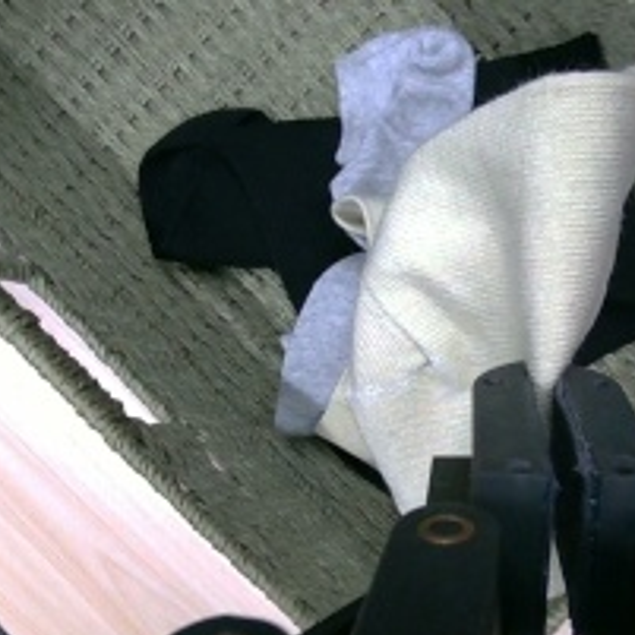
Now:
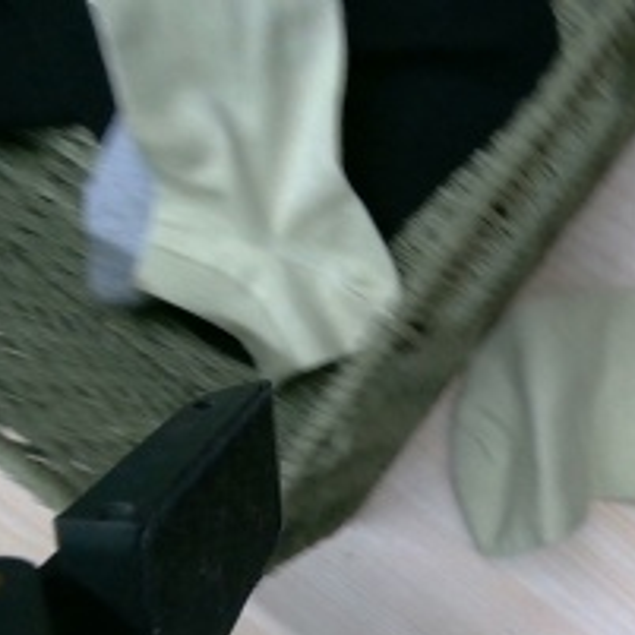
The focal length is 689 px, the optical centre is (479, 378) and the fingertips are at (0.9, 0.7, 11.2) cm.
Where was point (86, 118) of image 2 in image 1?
[280, 268]
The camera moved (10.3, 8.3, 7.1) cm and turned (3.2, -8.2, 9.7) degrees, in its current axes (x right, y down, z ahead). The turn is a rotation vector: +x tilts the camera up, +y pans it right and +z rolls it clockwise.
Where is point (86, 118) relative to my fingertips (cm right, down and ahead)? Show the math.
Match in image 1: (280, 268)
Lens distortion: small
Corrected for the turn = (280, 268) rotated by (-3.2, 8.2, -9.7) degrees = (372, 335)
Shift in x = 372 - 86 = 286 px
Pixels from centre = 372 - 479 = -107 px
Depth = (focal length · move right - pixels from centre · move ahead) / shift = (689 · 10.3 - (-107) · 7.1) / 286 = (7096.7 - (-759.7)) / 286 = 7856.4 / 286 = 27.5 cm
Right of the camera ≈ -15.8 cm
Down from the camera ≈ -10.5 cm
From the fingertips = (right, down, depth) - fingertips = (-15.8, -10.5, 27.5) - (0.9, 0.7, 11.2) = (-16.7, -11.2, 16.3) cm
Between the fingers? no
